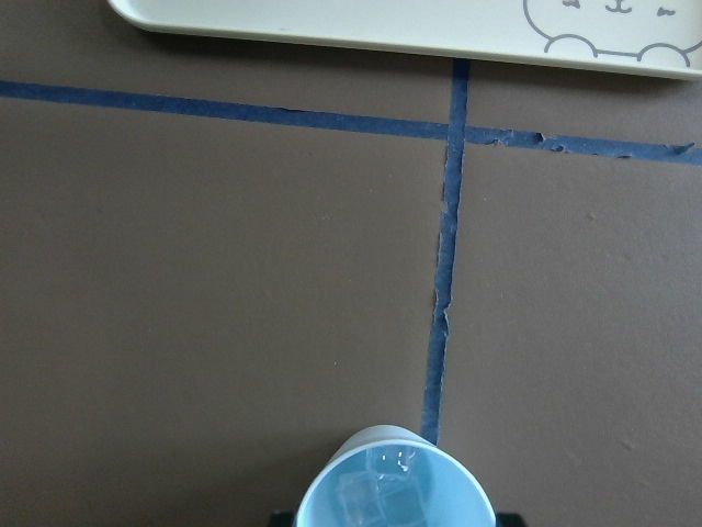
the spot at pixel (276, 192) further than 10 centimetres from cam
Yes.
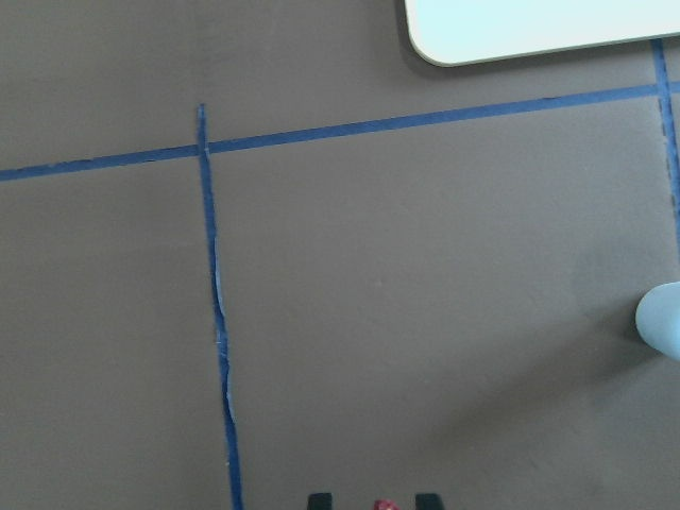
the spot at pixel (409, 444) further than 32 centimetres from cam
Yes.
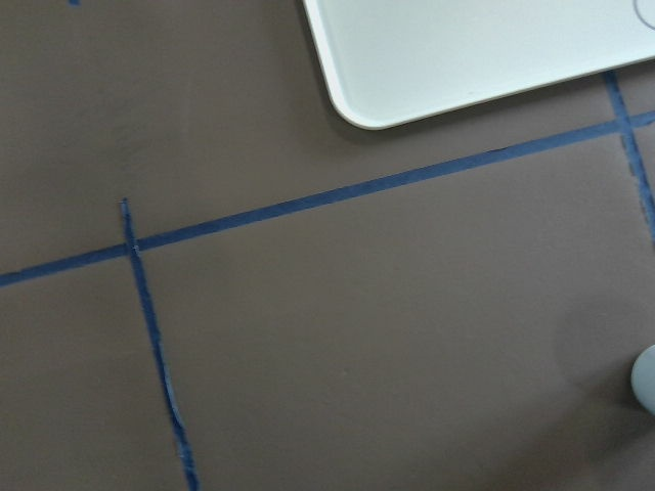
the spot at pixel (522, 42) further than 90 centimetres from cam
No.
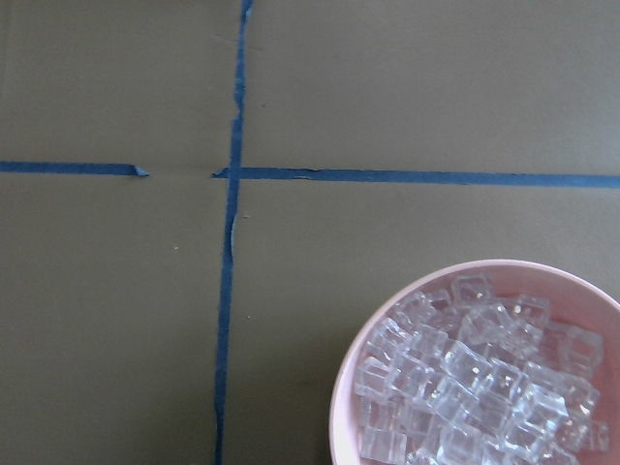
the spot at pixel (288, 44) further than 90 centimetres from cam
No.
